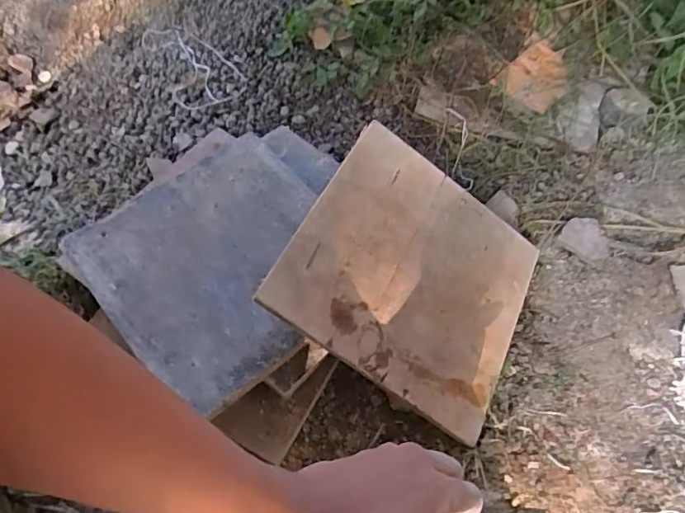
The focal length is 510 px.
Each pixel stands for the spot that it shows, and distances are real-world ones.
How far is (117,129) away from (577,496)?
692 millimetres

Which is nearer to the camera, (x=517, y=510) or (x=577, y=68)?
(x=517, y=510)

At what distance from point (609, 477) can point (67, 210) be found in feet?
2.178

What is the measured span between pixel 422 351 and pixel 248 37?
1.770 ft

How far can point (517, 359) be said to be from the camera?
544 mm

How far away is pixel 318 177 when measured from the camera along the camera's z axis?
1.943 feet

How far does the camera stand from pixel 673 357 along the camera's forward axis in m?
0.538

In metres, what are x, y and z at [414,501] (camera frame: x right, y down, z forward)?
(0.043, 0.147, 0.305)

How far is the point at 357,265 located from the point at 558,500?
28.5 cm

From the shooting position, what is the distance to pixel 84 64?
0.761 m

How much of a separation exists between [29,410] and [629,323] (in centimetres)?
56.8

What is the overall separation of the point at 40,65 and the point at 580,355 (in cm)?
84.4

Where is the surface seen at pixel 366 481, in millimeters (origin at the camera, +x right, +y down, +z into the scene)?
(15, 139, 315)

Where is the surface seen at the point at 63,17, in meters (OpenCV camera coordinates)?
(-0.425, -0.364, 0.775)

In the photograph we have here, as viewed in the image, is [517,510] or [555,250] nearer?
[517,510]

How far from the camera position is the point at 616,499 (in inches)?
18.55

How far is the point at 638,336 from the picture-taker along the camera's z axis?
21.74 inches

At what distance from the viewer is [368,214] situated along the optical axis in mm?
506

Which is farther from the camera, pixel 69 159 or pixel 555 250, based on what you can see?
pixel 69 159

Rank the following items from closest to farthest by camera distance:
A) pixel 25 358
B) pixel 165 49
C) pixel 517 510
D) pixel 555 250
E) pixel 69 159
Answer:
pixel 25 358
pixel 517 510
pixel 555 250
pixel 69 159
pixel 165 49

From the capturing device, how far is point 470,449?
0.488m

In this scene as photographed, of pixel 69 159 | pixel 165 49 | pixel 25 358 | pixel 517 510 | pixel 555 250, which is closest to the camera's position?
pixel 25 358

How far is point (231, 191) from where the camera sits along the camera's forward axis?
56.5 centimetres
